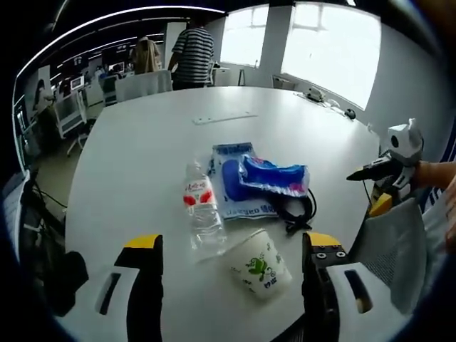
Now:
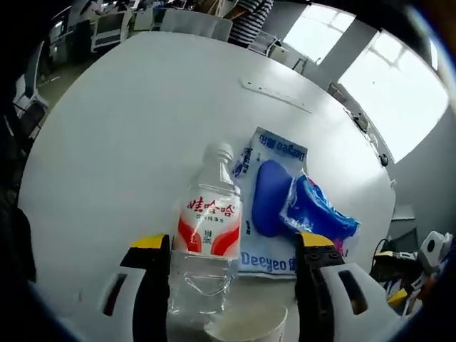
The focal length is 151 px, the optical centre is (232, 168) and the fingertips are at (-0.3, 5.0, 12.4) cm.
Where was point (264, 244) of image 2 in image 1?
[240, 204]
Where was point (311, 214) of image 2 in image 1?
[263, 176]
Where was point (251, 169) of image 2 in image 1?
[217, 170]
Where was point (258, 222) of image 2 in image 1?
[231, 194]
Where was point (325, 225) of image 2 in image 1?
[277, 178]
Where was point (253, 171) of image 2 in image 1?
[219, 170]
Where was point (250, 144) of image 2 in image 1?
[212, 157]
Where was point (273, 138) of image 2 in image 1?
[225, 147]
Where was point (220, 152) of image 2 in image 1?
[194, 165]
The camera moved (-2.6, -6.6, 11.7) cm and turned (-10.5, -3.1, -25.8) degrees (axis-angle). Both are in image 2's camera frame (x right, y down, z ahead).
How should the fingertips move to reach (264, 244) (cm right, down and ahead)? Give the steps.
In image 1: (240, 204)
Lens distortion: too large to triangulate
Depth ≈ 15.1 cm
Right of the camera ≈ 3.6 cm
Down from the camera ≈ 8.5 cm
Offset = (right, down, depth) − fingertips = (3.6, 8.5, 15.1) − (-0.3, 5.0, 12.4) = (3.9, 3.5, 2.7) cm
Between the fingers? no
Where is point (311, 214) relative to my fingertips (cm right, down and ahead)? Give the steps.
In image 1: (263, 176)
Lens distortion: too large to triangulate
Depth ≈ 16.4 cm
Right of the camera ≈ 9.9 cm
Down from the camera ≈ 5.7 cm
Offset = (right, down, depth) − fingertips = (9.9, 5.7, 16.4) − (-0.3, 5.0, 12.4) = (10.2, 0.7, 4.0) cm
Between the fingers? no
